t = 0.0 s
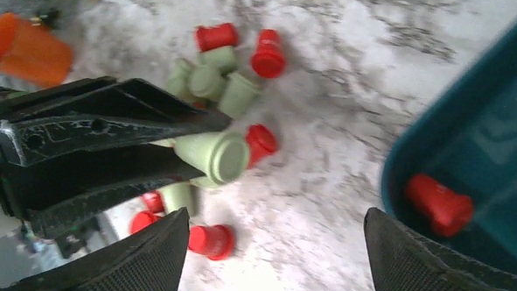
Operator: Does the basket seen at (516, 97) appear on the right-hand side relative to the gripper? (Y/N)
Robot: Y.
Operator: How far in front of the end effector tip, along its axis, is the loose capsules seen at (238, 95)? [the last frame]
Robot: 20.9 cm.
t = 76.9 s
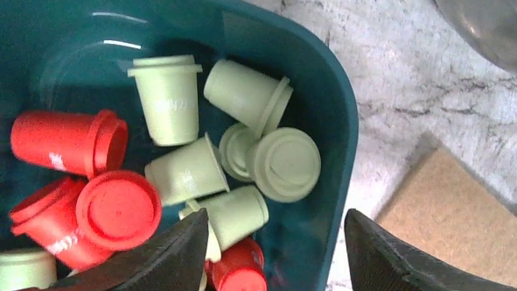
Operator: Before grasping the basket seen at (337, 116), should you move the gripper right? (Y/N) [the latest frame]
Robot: Y.
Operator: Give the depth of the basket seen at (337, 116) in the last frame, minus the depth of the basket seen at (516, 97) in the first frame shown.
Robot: -9.5 cm.
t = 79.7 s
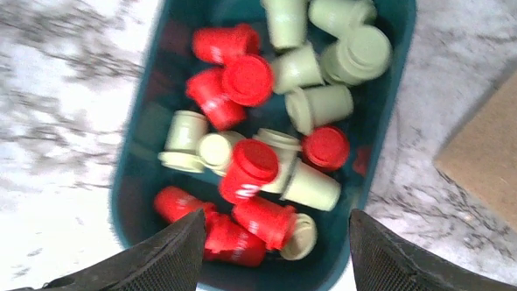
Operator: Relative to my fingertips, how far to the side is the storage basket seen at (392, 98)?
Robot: 7.4 cm to the right.
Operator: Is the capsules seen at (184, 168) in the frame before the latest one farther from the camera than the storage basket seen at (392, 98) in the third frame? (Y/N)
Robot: N.
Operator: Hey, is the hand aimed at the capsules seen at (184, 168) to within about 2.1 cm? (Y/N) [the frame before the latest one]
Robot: N.
